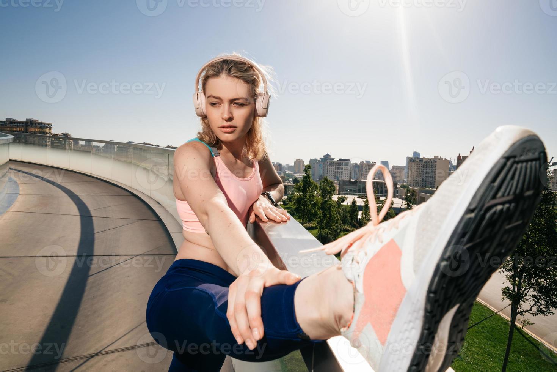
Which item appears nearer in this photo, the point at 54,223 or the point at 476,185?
the point at 476,185

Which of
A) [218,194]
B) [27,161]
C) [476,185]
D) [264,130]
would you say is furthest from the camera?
[27,161]

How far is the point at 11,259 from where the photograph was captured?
2.34 meters

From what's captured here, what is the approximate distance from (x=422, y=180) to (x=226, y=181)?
56.2 metres

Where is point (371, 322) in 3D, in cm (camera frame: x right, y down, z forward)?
(21, 31, 68)

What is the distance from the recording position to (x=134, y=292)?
2.09 meters

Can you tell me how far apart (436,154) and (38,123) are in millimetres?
71979

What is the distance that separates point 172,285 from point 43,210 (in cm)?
379

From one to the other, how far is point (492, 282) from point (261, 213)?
54700 millimetres

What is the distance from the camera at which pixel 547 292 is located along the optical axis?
2372 centimetres

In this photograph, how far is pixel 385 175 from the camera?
2.86ft

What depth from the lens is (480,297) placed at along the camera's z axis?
3522 centimetres

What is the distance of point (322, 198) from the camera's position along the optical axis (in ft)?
138

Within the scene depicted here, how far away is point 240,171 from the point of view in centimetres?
173

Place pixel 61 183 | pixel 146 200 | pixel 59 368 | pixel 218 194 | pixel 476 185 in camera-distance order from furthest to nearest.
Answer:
pixel 61 183 > pixel 146 200 > pixel 59 368 > pixel 218 194 > pixel 476 185

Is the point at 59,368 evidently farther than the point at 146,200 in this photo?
No

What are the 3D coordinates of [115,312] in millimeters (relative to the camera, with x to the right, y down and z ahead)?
(-998, 778, 1835)

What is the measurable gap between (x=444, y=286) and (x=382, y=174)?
35 centimetres

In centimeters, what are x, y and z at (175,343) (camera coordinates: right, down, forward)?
(-35, 54, 102)

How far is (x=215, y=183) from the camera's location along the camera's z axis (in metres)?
1.23

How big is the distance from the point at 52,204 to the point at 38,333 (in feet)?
10.9

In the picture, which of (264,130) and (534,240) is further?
(534,240)

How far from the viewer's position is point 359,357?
0.70m
